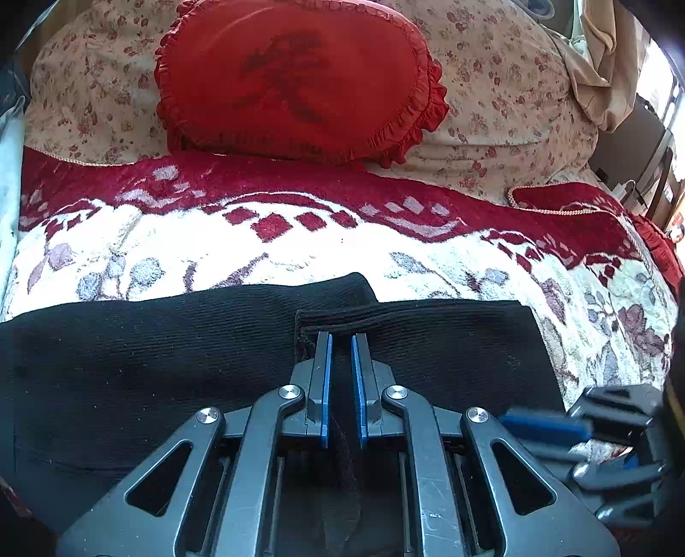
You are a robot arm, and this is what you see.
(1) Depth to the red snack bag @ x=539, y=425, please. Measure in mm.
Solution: can't see any red snack bag
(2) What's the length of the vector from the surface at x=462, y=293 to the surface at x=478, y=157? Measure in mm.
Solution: 387 millimetres
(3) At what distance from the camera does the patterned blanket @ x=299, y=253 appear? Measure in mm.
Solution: 183 millimetres
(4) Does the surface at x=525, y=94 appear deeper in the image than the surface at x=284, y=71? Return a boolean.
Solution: true
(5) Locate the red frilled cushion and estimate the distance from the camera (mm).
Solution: x=299, y=81, 244 millimetres
